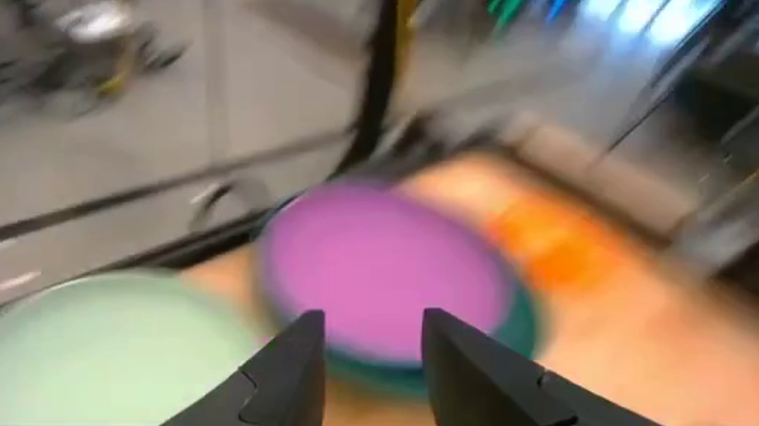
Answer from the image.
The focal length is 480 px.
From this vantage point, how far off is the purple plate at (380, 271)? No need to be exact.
421 millimeters.

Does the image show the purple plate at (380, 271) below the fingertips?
No.

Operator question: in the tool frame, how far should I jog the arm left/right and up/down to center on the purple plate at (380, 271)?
Go 36 millimeters to the right and 103 millimeters down.

